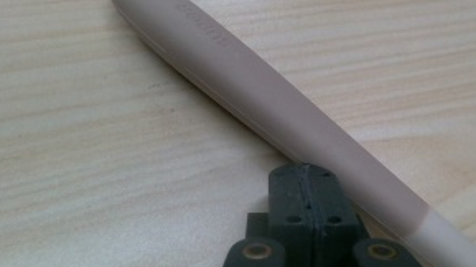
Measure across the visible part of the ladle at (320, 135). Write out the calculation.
True size ≈ 1.4 cm
Edge pixels: (300, 161), (332, 121)
Apparent size = √((332 - 300)² + (161 - 121)²) = 51 px
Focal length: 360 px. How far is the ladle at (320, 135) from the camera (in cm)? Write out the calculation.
Depth = focal length · true size / apparent size = 360 · 1.4 / 51 = 9.9 cm
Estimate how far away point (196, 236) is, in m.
0.109
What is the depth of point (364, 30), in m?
0.148
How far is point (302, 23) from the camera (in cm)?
14.5
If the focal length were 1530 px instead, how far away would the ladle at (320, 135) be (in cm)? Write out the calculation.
Depth = focal length · true size / apparent size = 1530 · 1.4 / 51 = 42.0 cm
